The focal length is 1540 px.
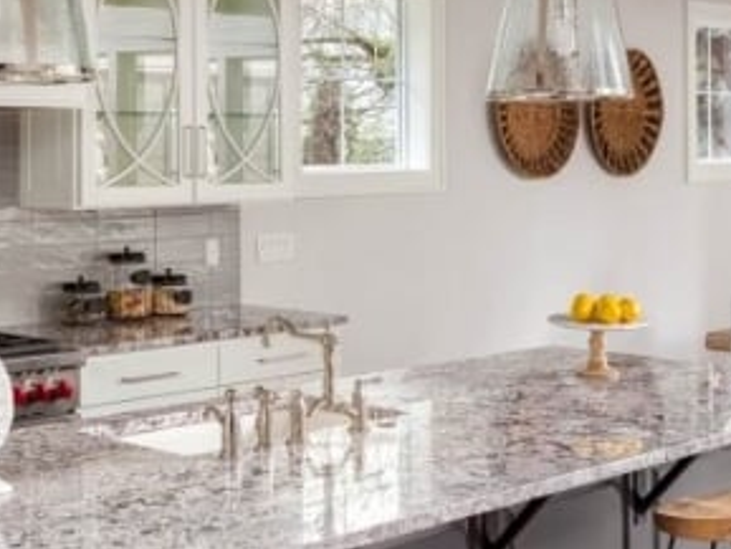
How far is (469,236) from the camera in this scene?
7.03 metres

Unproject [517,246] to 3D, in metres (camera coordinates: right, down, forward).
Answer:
(0.71, -0.12, 7.30)

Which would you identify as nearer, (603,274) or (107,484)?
(107,484)

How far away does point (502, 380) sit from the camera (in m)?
4.01

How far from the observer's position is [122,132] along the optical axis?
5114 millimetres

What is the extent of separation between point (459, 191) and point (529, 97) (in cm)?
362

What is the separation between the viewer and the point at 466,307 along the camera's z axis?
7.02 m

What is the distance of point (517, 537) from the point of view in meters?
3.37

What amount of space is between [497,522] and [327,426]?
1.38 feet

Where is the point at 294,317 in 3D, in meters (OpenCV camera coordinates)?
(-0.26, 0.16, 5.57)

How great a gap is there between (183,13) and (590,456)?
2.77 metres

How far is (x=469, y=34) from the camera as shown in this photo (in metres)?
6.97

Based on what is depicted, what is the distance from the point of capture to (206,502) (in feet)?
8.66

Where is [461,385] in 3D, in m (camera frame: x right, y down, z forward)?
(0.24, 0.28, 3.92)

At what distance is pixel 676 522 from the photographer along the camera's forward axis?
129 inches

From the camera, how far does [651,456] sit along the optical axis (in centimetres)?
307

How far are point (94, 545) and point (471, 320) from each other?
15.8 ft

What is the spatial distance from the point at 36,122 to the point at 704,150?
15.4 ft

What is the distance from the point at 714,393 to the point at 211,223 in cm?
255
